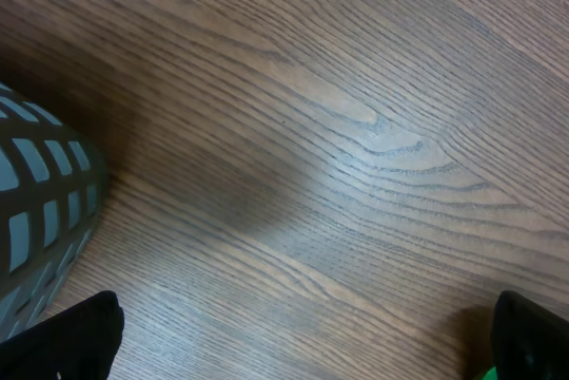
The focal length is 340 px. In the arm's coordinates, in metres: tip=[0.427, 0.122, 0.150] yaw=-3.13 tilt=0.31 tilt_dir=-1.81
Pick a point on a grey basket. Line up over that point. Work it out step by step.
Grey basket: pixel (28, 172)
Spot straight below the gripper: (271, 203)
Offset right in the image ≈ -0.097 m
Offset up in the image ≈ 0.034 m
Image right, in the arm's axes = (cos(yaw), sin(yaw)) = (cos(-3.13), sin(-3.13)) = (-1.000, -0.012)
Image up, in the arm's axes = (-sin(yaw), cos(yaw)) = (0.012, -1.000)
Move = offset right × image right + offset up × image up = -0.097 × (-1.000, -0.012) + 0.034 × (0.012, -1.000) = (0.097, -0.033) m
Goal = tip + move = (0.427, 0.122) + (0.097, -0.033) = (0.524, 0.089) m
Distance to move = √(0.097² + (-0.033)²) = 0.102 m
Lined up to begin with (within 0.02 m)? 0.102 ≥ 0.02, so no
